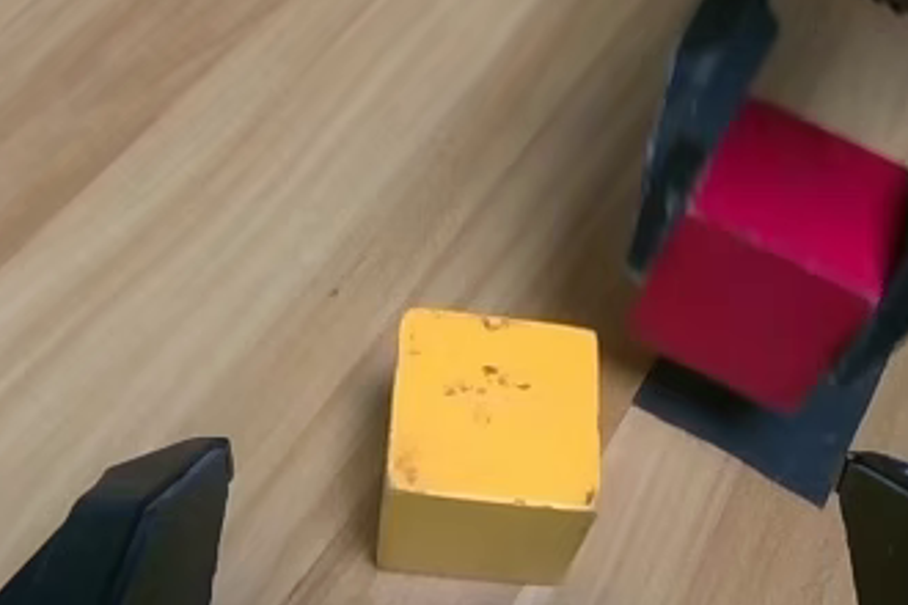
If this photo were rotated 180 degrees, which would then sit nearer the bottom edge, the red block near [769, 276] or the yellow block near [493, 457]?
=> the red block
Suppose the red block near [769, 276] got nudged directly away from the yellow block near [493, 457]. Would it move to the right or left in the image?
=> right
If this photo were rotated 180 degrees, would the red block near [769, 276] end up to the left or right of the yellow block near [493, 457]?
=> left
